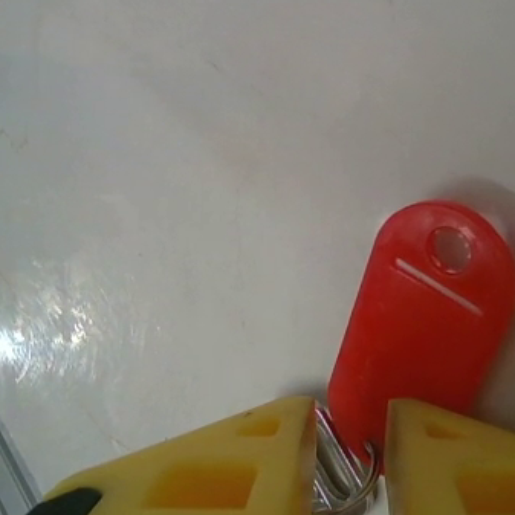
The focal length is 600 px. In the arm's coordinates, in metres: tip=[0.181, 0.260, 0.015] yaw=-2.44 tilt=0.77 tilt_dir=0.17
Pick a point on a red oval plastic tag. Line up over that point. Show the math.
Red oval plastic tag: pixel (434, 309)
Spot straight below the gripper: (366, 418)
Error right in the picture ~ 0.013 m
Error up in the picture ~ 0.020 m
Picture right, in the arm's axes = (cos(yaw), sin(yaw)) = (cos(-2.44), sin(-2.44)) = (-0.764, -0.645)
Picture up, in the arm's axes = (-sin(yaw), cos(yaw)) = (0.645, -0.764)
Move = error right * picture right + error up * picture up = 0.013 * (-0.764, -0.645) + 0.020 * (0.645, -0.764) = (0.003, -0.024) m
New position = tip + move = (0.181, 0.260) + (0.003, -0.024) = (0.184, 0.236) m
Distance to move = sqrt(0.003**2 + (-0.024)**2) = 0.024 m
Lined up already (within 0.02 m)? 0.024 >= 0.02, so no
